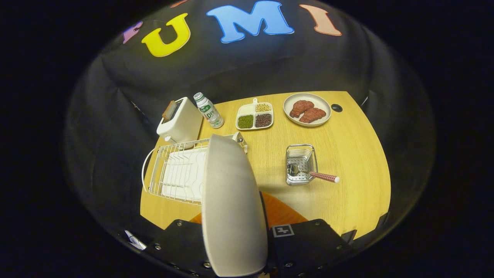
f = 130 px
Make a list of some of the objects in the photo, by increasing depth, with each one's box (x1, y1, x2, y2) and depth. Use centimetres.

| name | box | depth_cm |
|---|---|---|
| metal wire basket | [286, 144, 318, 185] | 35.0 |
| white green bottle | [194, 92, 224, 129] | 44.1 |
| bread slice | [162, 100, 177, 122] | 44.2 |
| white dish rack | [141, 132, 248, 205] | 46.0 |
| white toaster | [156, 97, 203, 144] | 46.1 |
| white divided plate | [283, 93, 331, 127] | 47.6 |
| white divided plate | [235, 98, 274, 130] | 56.4 |

